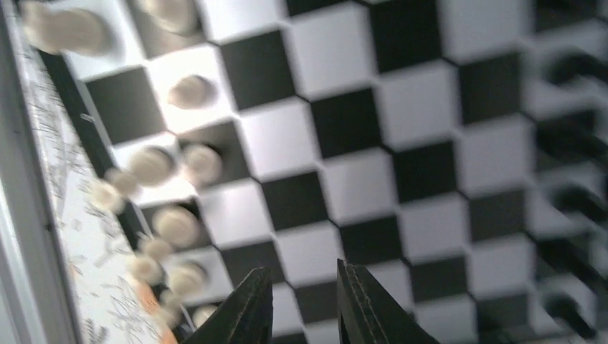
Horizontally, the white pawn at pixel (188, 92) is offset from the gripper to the left.
